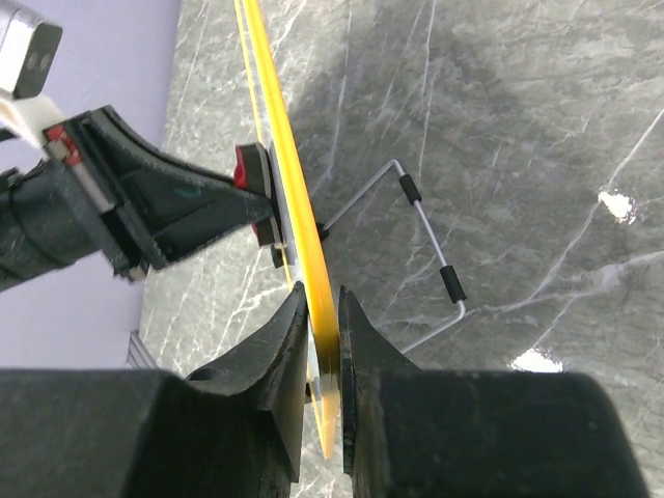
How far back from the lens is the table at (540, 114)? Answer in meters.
~0.269 meters
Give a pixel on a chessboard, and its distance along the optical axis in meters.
not in frame
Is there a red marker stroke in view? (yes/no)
no
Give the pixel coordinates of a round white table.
no round white table visible
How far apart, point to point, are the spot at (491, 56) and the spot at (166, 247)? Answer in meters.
~0.262 meters
